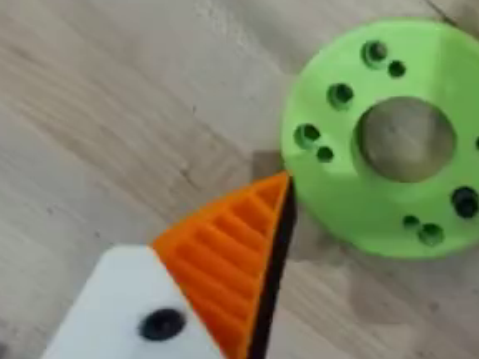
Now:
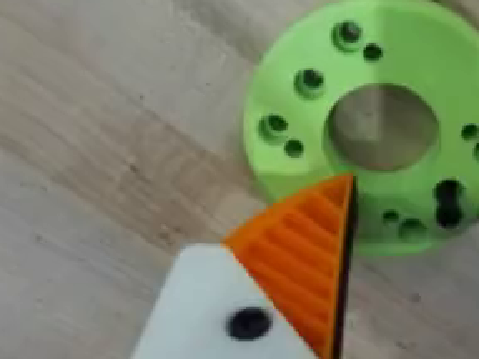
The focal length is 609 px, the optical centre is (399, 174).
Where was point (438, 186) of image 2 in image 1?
[454, 193]
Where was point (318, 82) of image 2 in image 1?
[348, 95]
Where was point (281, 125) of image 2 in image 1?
[314, 134]
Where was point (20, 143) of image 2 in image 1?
[89, 148]
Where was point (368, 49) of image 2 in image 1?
[393, 65]
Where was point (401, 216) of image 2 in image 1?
[420, 222]
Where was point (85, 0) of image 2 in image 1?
[154, 24]
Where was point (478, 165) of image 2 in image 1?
out of view
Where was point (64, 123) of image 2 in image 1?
[127, 131]
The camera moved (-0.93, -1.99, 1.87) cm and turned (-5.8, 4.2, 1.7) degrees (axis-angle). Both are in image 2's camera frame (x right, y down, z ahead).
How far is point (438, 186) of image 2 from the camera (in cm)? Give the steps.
Match in image 1: (454, 193)
Lens distortion: small
With the camera's turn undone = (454, 193) rotated by (5.8, -4.2, -1.7) degrees = (409, 130)
Disparity in y = 130 - 186 = -56 px
Pixels from centre = 130 - 174 = -44 px
Depth = (focal length × move down - pixels from centre × move ahead) / disparity = (609 × (-1.99) - (-44) × 1.87) / (-56) = (-1211.91 - (-82.28)) / (-56) = -1129.63 / (-56) = 20.2 cm
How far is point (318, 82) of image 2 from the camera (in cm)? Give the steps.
Match in image 1: (348, 95)
Lens distortion: small
With the camera's turn undone = (348, 95) rotated by (5.8, -4.2, -1.7) degrees = (298, 32)
Disparity in y = 32 - 82 = -50 px
Pixels from centre = 32 - 174 = -142 px
Depth = (focal length × move down - pixels from centre × move ahead) / disparity = (609 × (-1.99) - (-142) × 1.87) / (-50) = (-1211.91 - (-265.54)) / (-50) = -946.37 / (-50) = 18.9 cm
